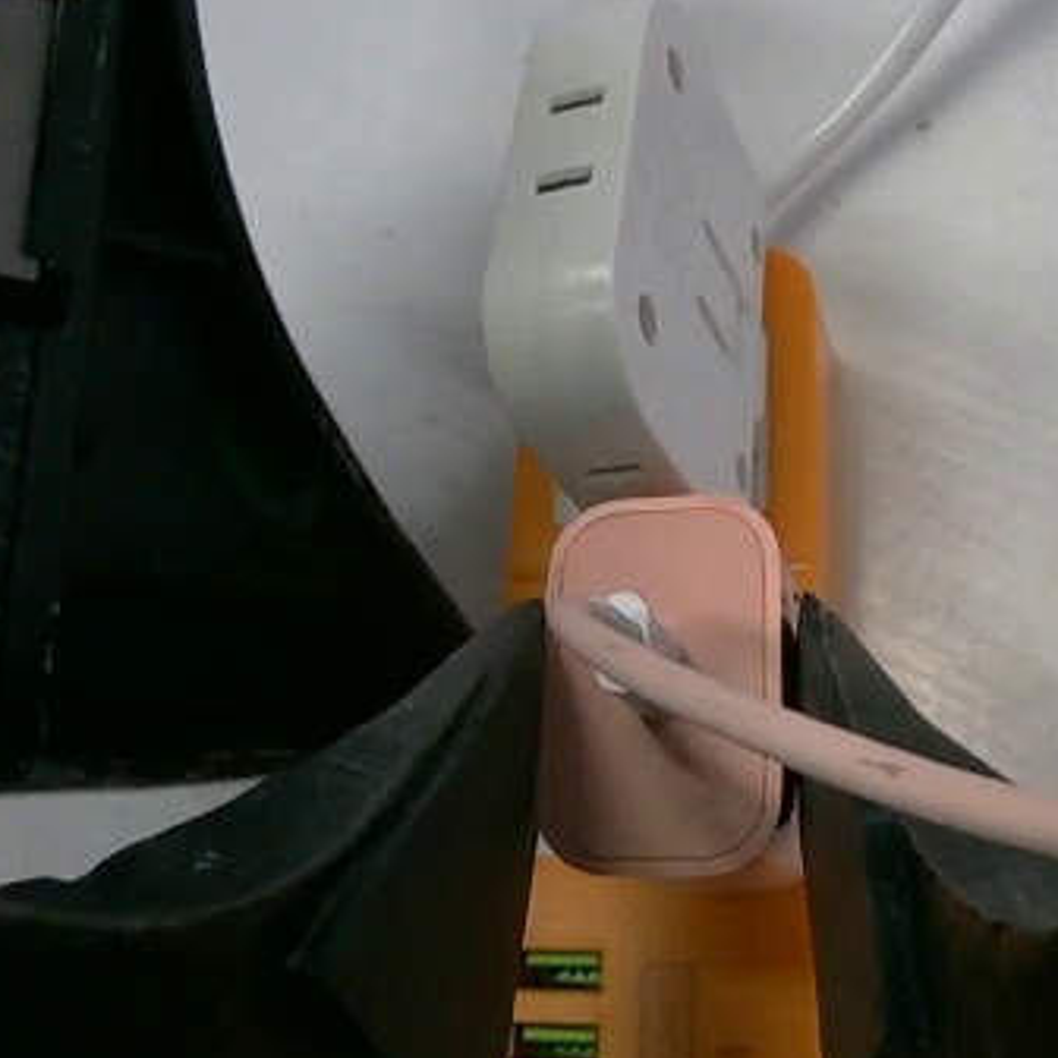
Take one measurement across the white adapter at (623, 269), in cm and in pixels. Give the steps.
Real span ≈ 6.1 cm
Endpoints: (623, 4), (623, 495)
Apparent span = 495 − 4 = 491 px
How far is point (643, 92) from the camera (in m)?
0.147
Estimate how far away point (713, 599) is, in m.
0.137
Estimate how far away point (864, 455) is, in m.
0.211
